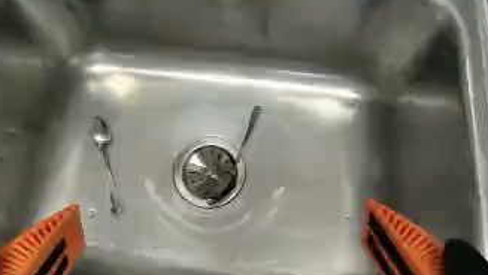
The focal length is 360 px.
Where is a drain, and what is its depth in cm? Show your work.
Position in the image: (208, 174)
Edges: (173, 174), (244, 174)
Span in pixels = 244 − 173 = 71 px
Physical span ≈ 10.6 cm
Distance from the camera = focal length × physical span / span in pixels = 360 × 10.6 / 71 = 53.7 cm
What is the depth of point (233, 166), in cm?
54.4
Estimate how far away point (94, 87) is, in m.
0.583
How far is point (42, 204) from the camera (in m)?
0.509
